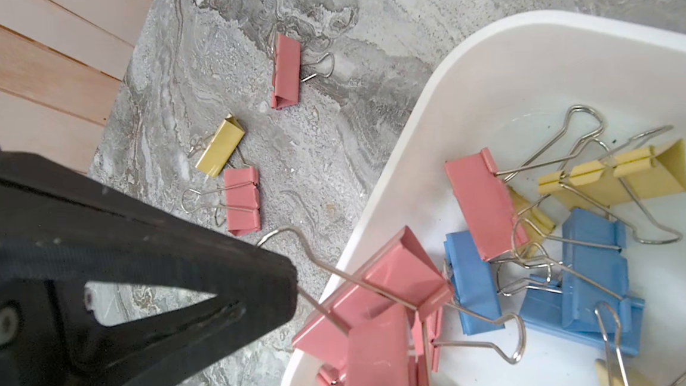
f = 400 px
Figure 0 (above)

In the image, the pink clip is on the right.
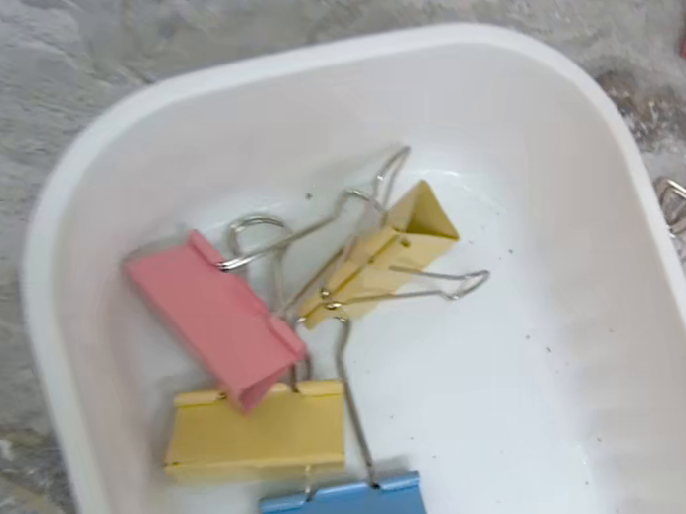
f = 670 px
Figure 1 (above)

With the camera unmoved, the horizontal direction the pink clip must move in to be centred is right.
